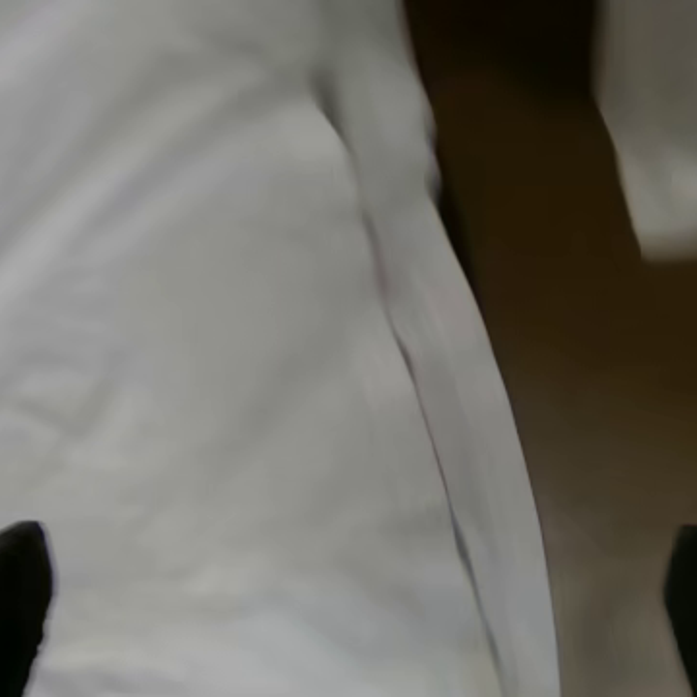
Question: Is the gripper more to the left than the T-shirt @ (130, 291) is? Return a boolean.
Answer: false

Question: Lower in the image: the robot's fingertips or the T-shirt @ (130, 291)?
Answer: In the image, the robot's fingertips appear lower than the T-shirt @ (130, 291).

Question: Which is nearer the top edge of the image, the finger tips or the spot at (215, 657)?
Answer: The finger tips are nearer the top of the image than the spot at (215, 657).

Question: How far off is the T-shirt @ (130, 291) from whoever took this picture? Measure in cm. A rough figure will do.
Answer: The camera sees the T-shirt @ (130, 291) at a depth of 28 cm.

